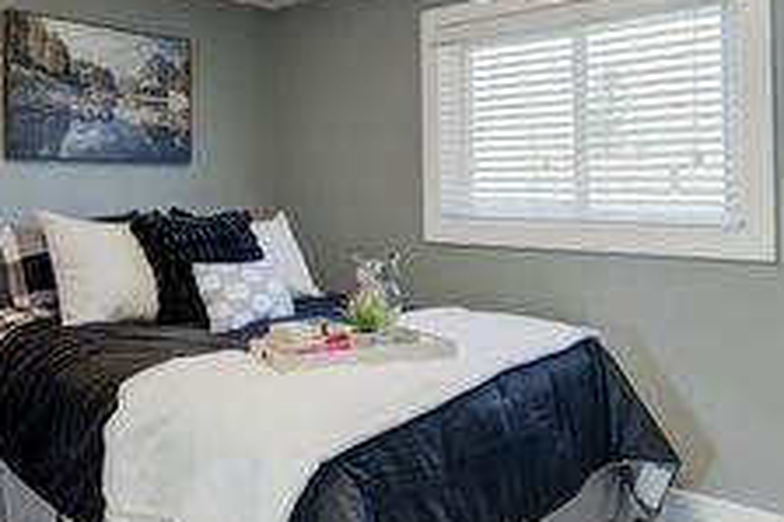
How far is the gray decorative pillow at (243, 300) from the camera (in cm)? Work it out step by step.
Edges: (198, 294), (292, 295)
True size ≈ 34.3 cm
Size in the image = √((292 - 198)² + (295 - 294)²) = 94 px
Focal length ≈ 790 px
Distance = focal length × true size / size in the image = 790 × 34.3 / 94 = 288.3 cm
